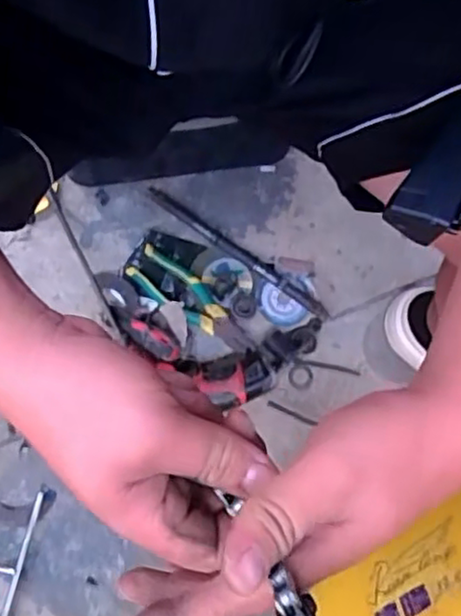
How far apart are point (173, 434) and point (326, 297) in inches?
26.79

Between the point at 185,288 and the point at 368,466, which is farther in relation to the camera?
the point at 185,288

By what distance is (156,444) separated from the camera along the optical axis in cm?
25.9

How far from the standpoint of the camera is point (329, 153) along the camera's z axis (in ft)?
1.647

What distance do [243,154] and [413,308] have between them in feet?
0.990

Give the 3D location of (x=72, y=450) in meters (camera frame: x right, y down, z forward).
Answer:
(-0.063, 0.056, 0.262)

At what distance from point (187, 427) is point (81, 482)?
0.048m

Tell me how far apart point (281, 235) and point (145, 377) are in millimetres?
684

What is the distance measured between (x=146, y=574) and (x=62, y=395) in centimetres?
10.5

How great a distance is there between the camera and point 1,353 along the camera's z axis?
0.885ft

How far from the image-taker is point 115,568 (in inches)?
32.27

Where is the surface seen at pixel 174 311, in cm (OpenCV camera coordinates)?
(-7.5, 0.5, 87.6)

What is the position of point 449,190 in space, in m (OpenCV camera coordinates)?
(0.105, -0.057, 0.330)

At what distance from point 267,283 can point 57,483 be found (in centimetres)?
38.0

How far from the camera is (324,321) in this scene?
90.8cm

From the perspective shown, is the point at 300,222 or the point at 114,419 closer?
the point at 114,419

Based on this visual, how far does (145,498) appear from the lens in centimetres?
27.1

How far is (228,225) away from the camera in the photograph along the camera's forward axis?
0.934 meters

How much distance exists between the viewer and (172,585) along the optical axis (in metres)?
0.303

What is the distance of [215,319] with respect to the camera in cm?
87.9

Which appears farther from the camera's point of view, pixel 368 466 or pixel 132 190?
pixel 132 190
